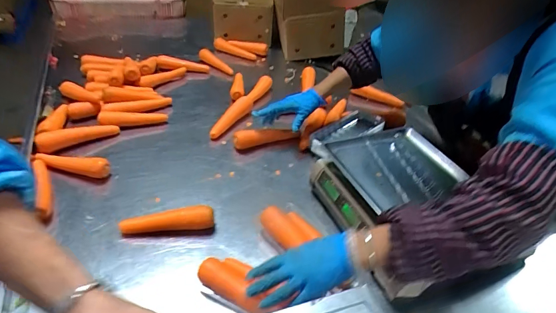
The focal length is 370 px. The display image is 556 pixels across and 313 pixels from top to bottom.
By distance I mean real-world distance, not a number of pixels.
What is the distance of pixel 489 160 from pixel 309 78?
87.5 centimetres

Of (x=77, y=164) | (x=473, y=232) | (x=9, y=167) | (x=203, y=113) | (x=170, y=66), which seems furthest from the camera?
(x=170, y=66)

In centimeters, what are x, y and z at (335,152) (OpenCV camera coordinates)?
(12.3, -0.9, 79.0)

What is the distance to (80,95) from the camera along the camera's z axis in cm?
103.6

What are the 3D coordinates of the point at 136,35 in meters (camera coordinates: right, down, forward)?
(-0.612, -0.522, 1.613)

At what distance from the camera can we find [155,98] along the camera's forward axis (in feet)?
3.492

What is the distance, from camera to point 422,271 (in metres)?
0.491

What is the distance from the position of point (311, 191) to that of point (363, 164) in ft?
0.455

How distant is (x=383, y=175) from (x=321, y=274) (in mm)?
273

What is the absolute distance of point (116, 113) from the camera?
3.162ft

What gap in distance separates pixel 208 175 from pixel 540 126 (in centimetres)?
64.3

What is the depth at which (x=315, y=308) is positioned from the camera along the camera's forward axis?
1.430 feet

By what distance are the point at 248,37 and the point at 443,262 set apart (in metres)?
1.229

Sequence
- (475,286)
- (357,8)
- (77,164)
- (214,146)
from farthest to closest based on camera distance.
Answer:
1. (357,8)
2. (214,146)
3. (77,164)
4. (475,286)

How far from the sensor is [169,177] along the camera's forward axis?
2.829ft

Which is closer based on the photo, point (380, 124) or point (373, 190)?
point (373, 190)

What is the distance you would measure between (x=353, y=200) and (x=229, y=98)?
59.2 cm

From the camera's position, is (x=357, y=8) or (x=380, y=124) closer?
(x=380, y=124)

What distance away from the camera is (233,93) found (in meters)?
1.130

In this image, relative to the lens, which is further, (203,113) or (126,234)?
(203,113)

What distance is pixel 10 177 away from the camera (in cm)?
32.2

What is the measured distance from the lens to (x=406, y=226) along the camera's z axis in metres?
0.483

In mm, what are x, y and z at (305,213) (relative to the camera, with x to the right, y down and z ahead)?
(58, 120, 789)
